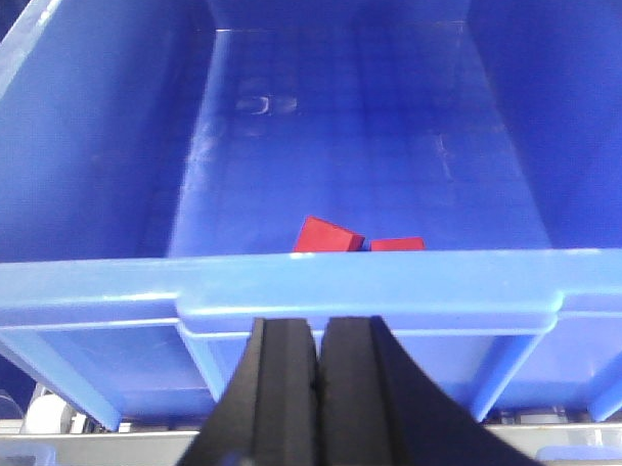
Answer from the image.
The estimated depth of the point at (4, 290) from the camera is 17.0 centimetres.
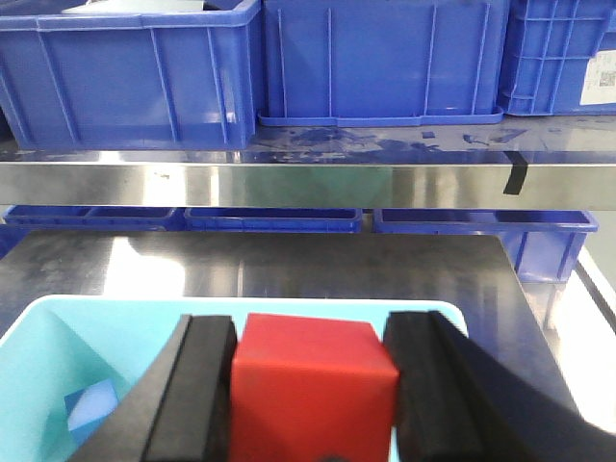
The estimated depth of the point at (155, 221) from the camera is 110.7 centimetres.
